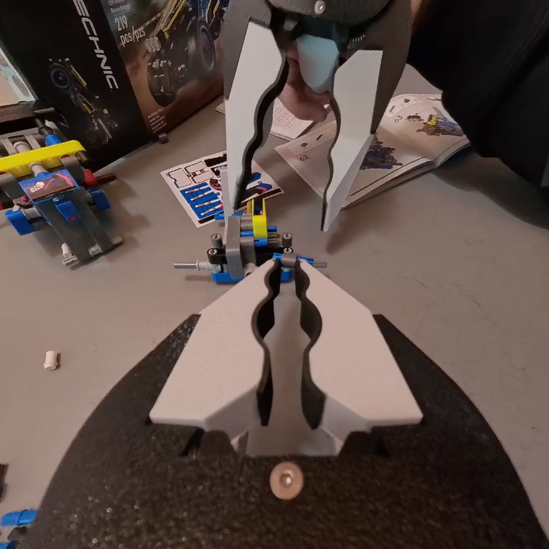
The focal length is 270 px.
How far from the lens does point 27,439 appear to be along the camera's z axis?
141mm

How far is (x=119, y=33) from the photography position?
0.22 metres

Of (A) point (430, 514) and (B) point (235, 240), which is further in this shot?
(B) point (235, 240)

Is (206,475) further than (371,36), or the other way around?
(371,36)

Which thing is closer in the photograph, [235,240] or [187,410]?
[187,410]

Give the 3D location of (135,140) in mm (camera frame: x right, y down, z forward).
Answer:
(-127, -122, 270)

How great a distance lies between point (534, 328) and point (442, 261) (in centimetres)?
7.6

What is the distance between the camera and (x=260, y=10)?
0.533 ft

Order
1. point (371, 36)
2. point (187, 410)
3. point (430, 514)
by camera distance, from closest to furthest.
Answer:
1. point (430, 514)
2. point (187, 410)
3. point (371, 36)

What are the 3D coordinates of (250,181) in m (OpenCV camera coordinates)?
(-0.021, -0.084, 0.260)

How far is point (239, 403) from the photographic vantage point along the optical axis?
0.217ft

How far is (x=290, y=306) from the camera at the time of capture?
18.8 centimetres

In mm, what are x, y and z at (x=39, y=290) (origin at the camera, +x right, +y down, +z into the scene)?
(-155, 12, 190)

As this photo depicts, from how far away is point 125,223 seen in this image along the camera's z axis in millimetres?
227

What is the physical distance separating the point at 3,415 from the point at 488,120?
1.248 ft

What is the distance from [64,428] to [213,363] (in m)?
0.13

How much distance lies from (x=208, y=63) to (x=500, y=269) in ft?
1.12

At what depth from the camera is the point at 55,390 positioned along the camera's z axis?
155mm

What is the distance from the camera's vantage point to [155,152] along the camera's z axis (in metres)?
0.28

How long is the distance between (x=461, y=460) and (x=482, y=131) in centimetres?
27.6

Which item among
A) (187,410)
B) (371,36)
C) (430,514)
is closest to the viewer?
(430,514)

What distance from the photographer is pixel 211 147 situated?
288 millimetres
